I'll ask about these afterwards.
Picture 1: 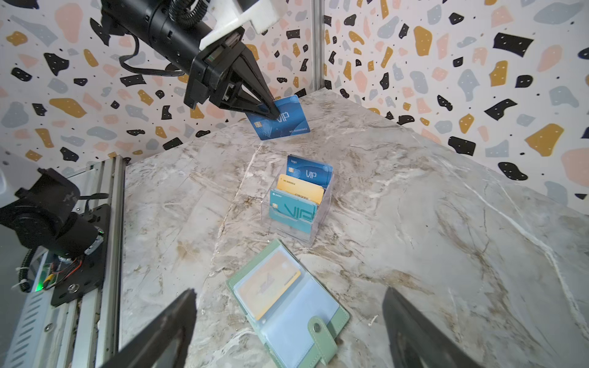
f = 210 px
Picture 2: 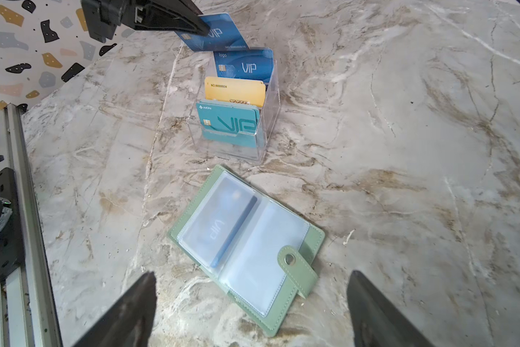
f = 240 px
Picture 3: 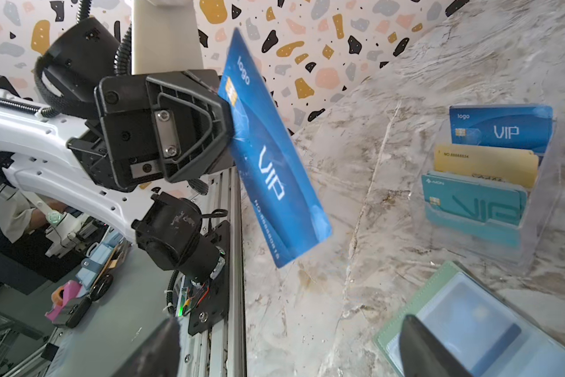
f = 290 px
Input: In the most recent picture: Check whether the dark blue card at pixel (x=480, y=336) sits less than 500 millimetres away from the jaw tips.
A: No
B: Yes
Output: B
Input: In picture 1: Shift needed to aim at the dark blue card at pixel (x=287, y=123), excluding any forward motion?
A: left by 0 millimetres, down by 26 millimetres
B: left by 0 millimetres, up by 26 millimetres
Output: B
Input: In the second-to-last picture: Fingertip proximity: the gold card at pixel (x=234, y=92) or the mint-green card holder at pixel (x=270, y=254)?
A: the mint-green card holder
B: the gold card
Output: A
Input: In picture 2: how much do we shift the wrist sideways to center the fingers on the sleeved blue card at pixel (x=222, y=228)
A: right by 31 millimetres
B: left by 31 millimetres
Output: B
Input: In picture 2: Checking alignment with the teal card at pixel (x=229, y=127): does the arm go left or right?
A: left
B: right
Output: A
